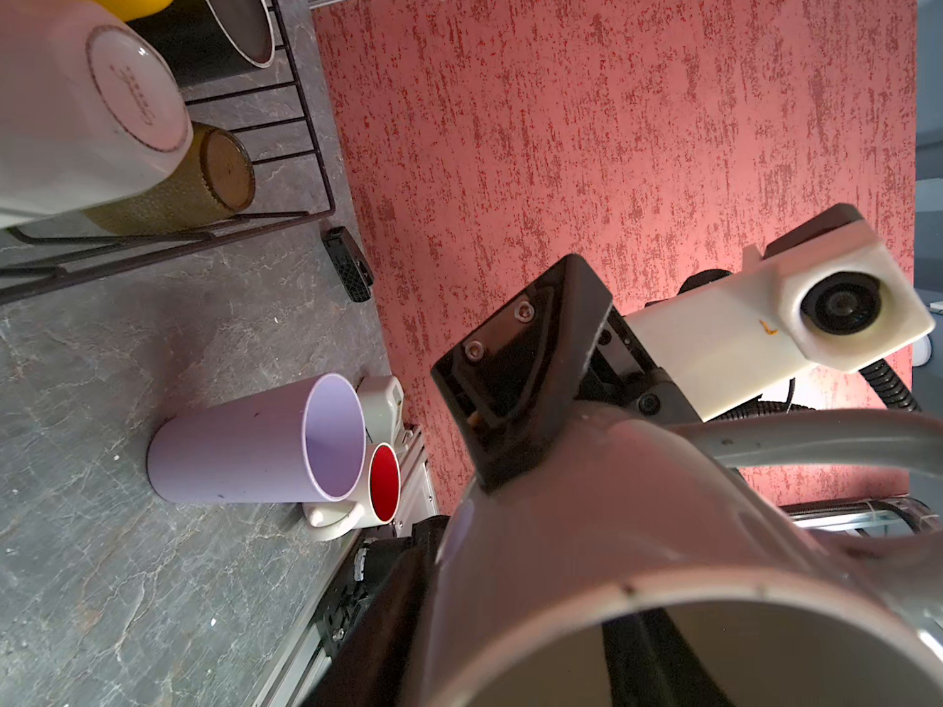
Moving straight at a fixed speed, which of the white mug located at 32,102 or the black mug located at 227,11 would take the camera more seconds to touch?
=> the black mug
Which would a tape measure from the camera show a smaller reading for, the black mug located at 227,11 or the white mug located at 32,102?
=> the white mug
Relative to the white mug located at 32,102, is the camera's pointing error a rightward one?
=> yes
